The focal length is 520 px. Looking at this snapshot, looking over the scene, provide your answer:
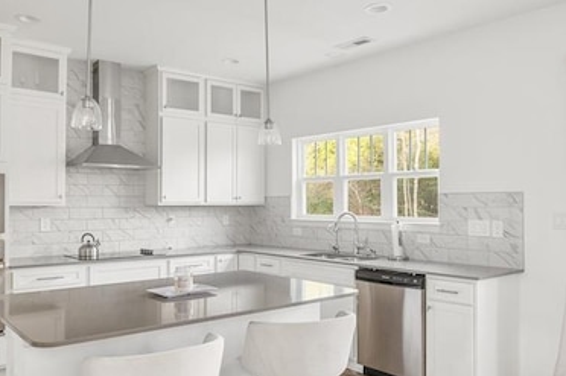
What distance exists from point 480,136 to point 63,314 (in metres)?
3.24

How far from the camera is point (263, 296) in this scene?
2.62m

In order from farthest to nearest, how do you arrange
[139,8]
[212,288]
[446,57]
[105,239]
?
[105,239]
[446,57]
[139,8]
[212,288]

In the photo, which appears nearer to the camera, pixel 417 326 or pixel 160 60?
pixel 417 326

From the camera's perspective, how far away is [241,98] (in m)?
5.79

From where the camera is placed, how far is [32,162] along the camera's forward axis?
4.26 m

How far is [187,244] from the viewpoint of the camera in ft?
18.5

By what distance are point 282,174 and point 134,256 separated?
1.91 meters

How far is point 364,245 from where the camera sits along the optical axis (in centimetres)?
487

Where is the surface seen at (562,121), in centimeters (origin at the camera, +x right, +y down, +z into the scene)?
(189, -45, 359)

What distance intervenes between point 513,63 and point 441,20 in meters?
0.60

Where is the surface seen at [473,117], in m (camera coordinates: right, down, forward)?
(1.48, -0.54, 4.08)

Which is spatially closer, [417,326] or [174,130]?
[417,326]

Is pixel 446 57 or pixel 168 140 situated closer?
pixel 446 57

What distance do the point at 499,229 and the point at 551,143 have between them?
27.8 inches

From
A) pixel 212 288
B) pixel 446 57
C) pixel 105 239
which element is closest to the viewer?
pixel 212 288

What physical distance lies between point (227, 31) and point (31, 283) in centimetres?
253

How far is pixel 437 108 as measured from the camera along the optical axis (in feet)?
14.2

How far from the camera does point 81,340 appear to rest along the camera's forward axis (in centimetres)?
175

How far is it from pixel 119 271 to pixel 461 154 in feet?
10.1

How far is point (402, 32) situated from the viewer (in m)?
4.16

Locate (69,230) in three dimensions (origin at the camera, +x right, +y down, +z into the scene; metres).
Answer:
(-2.01, 0.40, 4.76)

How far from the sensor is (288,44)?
4.43 meters
